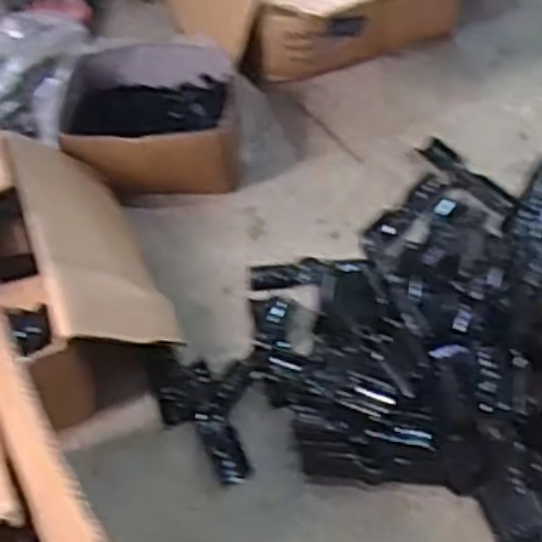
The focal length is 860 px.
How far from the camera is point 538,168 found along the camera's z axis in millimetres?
992

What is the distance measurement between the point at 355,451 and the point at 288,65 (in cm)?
50.9

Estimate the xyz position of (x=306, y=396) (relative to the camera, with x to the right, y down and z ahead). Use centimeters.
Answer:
(3.4, 12.1, 82.4)

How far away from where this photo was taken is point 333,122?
1.06m

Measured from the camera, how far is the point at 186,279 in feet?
3.02

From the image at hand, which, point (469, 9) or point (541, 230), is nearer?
point (541, 230)

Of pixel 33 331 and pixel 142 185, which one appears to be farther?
pixel 142 185

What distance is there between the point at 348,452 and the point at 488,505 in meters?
0.13

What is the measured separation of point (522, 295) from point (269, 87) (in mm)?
423

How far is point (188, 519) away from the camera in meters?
0.77

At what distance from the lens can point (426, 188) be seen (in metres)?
0.98

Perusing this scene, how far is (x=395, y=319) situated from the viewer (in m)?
0.82

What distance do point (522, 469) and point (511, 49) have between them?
0.61 metres

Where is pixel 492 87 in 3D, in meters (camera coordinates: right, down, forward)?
(0.283, -0.233, 1.093)

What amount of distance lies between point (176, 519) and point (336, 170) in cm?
45.6

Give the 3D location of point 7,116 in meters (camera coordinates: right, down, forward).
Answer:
(-0.309, -0.182, 1.048)

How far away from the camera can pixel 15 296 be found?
0.89 meters

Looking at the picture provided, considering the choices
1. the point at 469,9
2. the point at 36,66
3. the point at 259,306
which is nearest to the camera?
the point at 259,306

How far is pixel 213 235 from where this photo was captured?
96.2 cm

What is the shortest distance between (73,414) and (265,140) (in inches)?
15.80

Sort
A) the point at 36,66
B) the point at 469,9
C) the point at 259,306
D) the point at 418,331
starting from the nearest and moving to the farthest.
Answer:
the point at 418,331 < the point at 259,306 < the point at 36,66 < the point at 469,9

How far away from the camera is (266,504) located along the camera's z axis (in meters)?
0.78

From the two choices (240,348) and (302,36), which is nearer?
(240,348)
